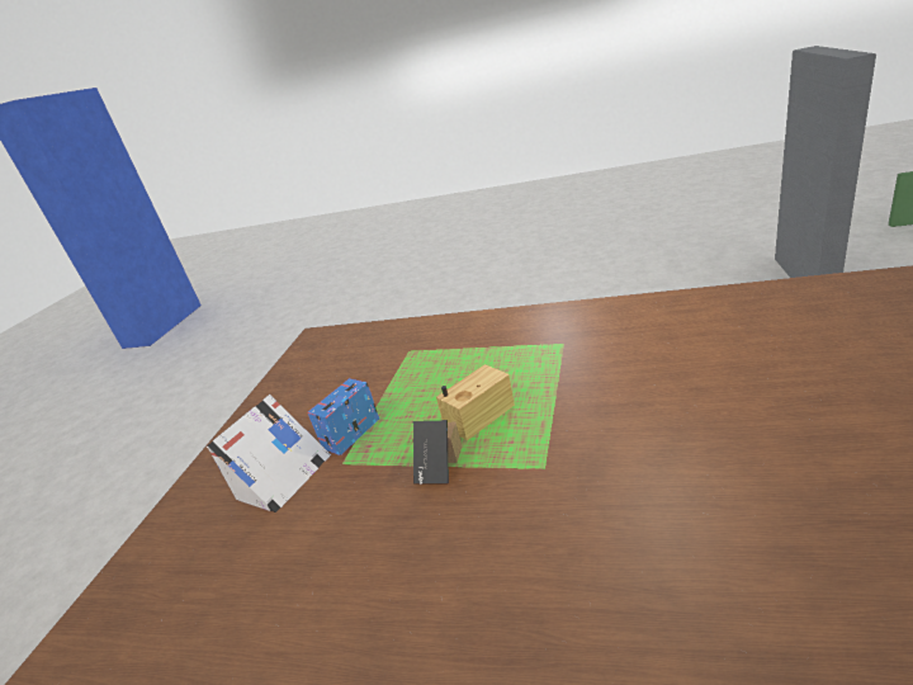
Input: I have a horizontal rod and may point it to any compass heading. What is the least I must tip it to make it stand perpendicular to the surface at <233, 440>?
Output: 39 deg
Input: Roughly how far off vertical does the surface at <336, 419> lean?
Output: 1 deg
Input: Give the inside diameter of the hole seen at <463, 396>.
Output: 0.033 m
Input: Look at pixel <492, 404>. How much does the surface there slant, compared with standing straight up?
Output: 0 deg
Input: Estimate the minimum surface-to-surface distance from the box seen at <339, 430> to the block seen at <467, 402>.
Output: 0.150 m
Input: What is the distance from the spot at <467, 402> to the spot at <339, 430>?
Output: 0.251 m
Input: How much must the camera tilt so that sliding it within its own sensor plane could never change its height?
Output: 61 deg
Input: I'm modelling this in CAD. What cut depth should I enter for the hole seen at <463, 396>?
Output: 0.010 m
